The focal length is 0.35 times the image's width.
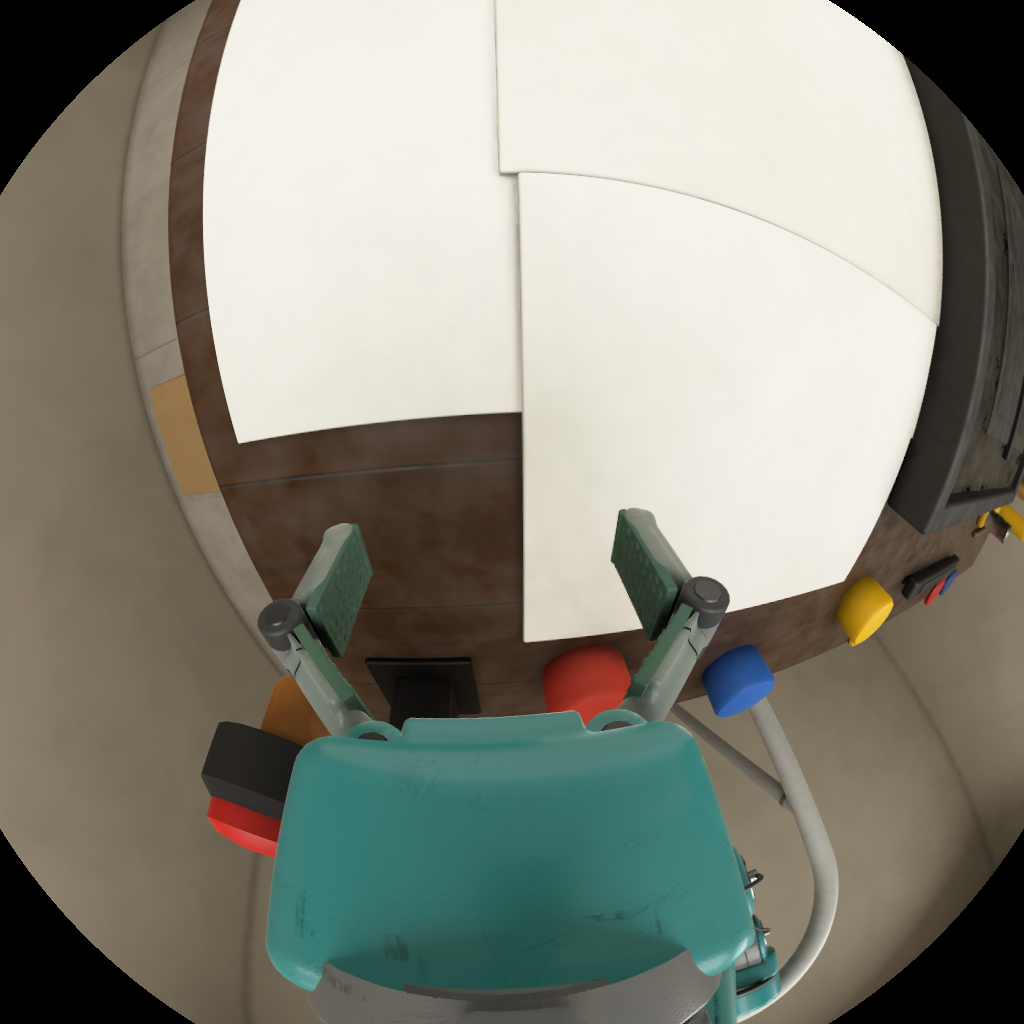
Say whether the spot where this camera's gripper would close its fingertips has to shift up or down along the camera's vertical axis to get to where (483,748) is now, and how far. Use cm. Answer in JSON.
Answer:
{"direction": "down", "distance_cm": 2.6}

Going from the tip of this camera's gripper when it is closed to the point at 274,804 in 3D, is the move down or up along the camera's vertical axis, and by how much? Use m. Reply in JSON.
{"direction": "down", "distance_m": 0.077}

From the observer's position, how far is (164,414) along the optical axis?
654 millimetres

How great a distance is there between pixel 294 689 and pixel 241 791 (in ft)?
0.197

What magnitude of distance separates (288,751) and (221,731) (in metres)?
0.027

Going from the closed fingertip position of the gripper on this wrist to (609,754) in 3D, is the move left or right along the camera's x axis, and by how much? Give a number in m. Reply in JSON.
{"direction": "right", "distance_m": 0.023}

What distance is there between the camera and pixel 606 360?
20.1cm

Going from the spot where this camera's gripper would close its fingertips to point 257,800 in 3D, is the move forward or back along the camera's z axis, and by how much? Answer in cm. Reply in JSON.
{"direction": "back", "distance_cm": 7.1}

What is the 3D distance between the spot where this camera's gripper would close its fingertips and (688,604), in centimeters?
7.5

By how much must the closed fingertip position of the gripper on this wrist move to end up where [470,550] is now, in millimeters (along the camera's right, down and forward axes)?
(-24, 19, 149)

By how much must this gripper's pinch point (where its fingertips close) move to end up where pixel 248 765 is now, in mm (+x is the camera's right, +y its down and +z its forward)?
(-73, 67, -64)

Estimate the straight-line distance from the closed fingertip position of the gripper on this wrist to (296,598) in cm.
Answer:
7.2

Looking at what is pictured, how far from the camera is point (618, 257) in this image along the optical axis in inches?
6.51

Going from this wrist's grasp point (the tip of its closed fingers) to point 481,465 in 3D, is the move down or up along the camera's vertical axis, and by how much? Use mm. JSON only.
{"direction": "up", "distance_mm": 43}

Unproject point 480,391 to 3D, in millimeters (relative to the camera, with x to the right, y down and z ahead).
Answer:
(-19, -74, 213)

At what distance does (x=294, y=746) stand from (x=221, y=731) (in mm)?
29

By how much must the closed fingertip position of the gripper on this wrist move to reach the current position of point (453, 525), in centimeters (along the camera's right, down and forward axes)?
(-3.6, -0.1, 13.5)

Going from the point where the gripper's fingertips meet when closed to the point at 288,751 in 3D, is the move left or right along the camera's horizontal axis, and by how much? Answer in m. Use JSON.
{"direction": "left", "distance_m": 0.063}

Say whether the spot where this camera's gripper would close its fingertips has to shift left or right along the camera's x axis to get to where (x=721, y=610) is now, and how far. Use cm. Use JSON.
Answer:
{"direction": "right", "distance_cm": 6.5}

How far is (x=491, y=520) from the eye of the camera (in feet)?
0.890
